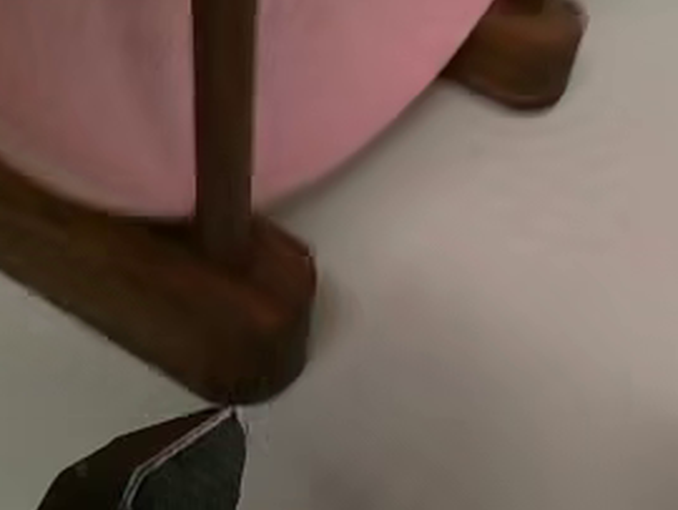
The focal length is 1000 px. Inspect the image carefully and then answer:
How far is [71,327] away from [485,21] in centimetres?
10.3

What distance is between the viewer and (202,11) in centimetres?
12.4

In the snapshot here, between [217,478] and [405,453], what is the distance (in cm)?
6.5

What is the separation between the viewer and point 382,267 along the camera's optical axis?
182 mm

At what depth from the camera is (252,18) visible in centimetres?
12.7

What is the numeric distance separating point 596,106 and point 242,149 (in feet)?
0.371

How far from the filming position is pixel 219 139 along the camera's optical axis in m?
0.138

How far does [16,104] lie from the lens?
0.414ft

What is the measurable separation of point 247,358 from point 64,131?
40 millimetres

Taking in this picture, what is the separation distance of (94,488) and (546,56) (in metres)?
0.157

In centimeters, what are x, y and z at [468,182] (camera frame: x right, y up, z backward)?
(2.6, 1.4, -20.2)

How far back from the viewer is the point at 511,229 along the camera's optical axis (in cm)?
19.3

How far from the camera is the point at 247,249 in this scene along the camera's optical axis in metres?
0.154

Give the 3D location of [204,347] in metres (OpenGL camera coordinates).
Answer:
(-0.020, -0.014, -0.151)

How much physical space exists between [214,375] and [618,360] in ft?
0.225

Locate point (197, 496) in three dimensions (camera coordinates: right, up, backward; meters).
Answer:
(-0.012, -0.021, -0.085)

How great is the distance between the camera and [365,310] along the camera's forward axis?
6.87 inches

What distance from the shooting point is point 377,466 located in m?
0.150
